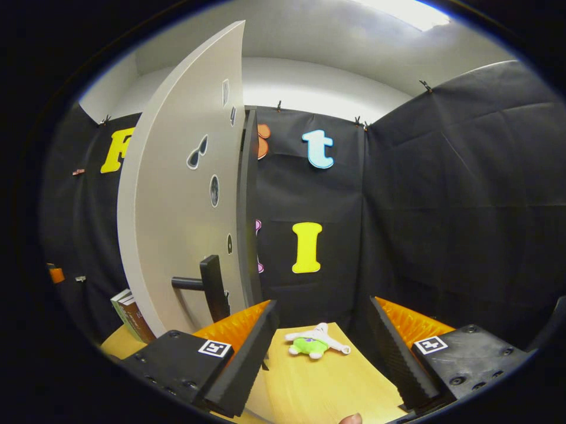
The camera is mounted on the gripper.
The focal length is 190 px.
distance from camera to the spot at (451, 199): 47.9 centimeters
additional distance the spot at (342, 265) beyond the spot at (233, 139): 67.5 centimeters
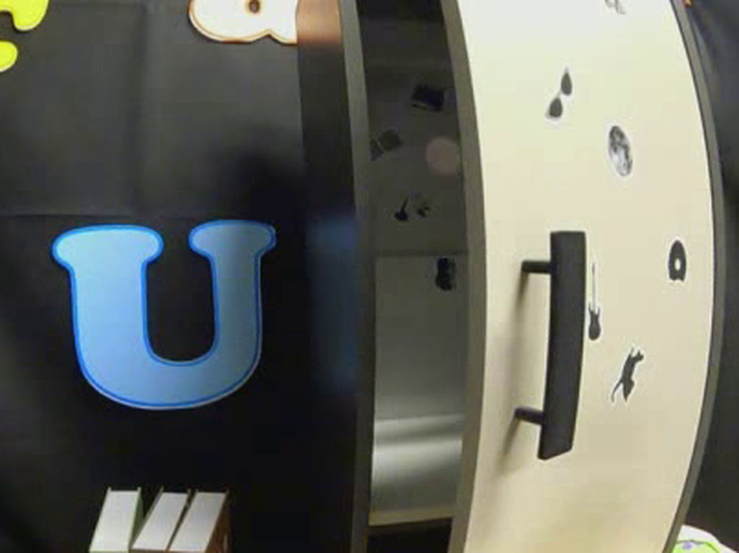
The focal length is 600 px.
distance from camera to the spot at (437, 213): 82.2 centimeters
